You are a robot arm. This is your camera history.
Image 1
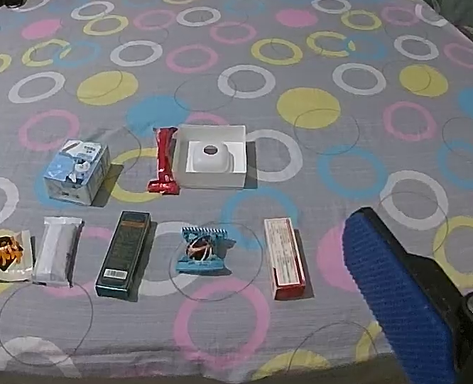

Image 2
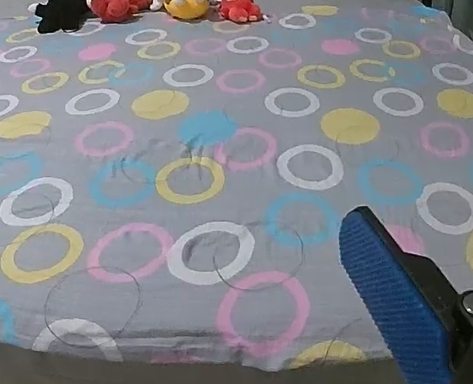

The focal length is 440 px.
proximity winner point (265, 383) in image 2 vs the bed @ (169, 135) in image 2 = point (265, 383) in image 2
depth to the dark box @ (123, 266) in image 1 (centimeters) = 47.0
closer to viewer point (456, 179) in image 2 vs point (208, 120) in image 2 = point (456, 179) in image 2
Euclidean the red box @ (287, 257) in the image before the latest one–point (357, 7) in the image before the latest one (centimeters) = 78.7
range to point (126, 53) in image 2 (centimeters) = 99.0
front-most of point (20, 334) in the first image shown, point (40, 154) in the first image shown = point (20, 334) in the first image shown
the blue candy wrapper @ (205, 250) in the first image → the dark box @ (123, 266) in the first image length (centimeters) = 9.0
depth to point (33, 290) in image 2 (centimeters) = 47.1
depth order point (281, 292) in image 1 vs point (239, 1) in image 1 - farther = point (239, 1) in image 1
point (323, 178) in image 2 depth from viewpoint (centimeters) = 64.9
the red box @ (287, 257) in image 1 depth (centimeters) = 48.4
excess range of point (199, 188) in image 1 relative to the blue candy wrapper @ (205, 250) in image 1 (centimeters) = 10.6
